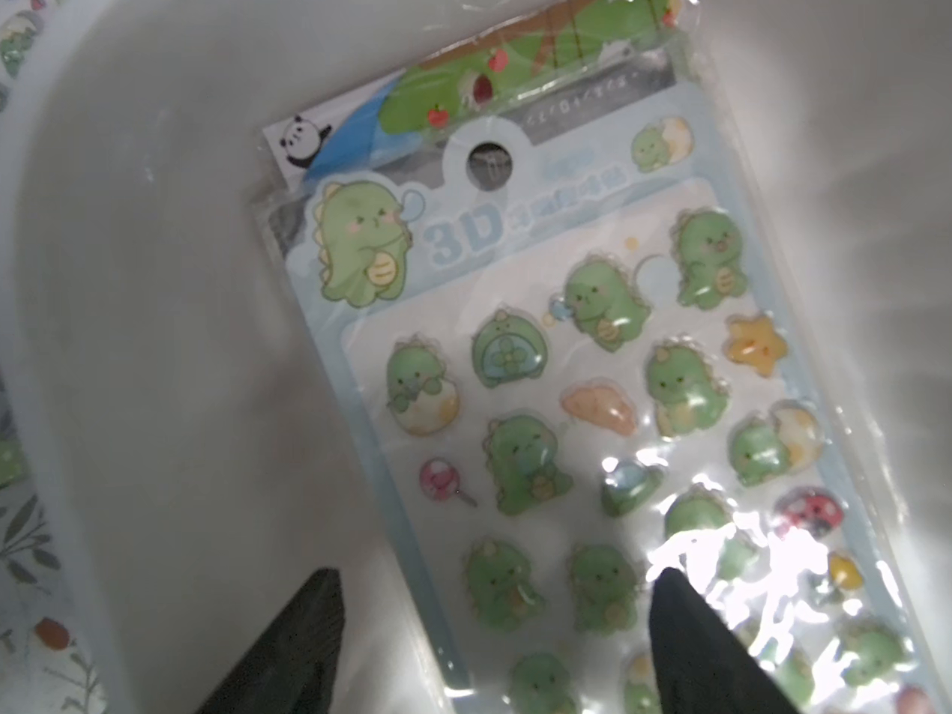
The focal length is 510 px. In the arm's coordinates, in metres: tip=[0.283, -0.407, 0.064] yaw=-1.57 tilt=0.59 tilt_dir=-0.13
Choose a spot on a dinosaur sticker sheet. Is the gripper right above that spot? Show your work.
Dinosaur sticker sheet: pixel (535, 274)
Going straight down, the gripper lands at: (492, 593)
Offset right in the picture ~ 0.009 m
Offset up in the picture ~ 0.057 m
Picture right, in the arm's axes = (cos(yaw), sin(yaw)) = (cos(-1.57), sin(-1.57)) = (0.001, -1.000)
Picture up, in the arm's axes = (-sin(yaw), cos(yaw)) = (1.000, 0.001)
Move = offset right * picture right + offset up * picture up = 0.009 * (0.001, -1.000) + 0.057 * (1.000, 0.001) = (0.057, -0.009) m
Target = tip + move = (0.283, -0.407) + (0.057, -0.009) = (0.340, -0.416) m
Length of the move = sqrt(0.057**2 + (-0.009)**2) = 0.058 m
Lined up (within 0.02 m)? 0.058 >= 0.02, so no
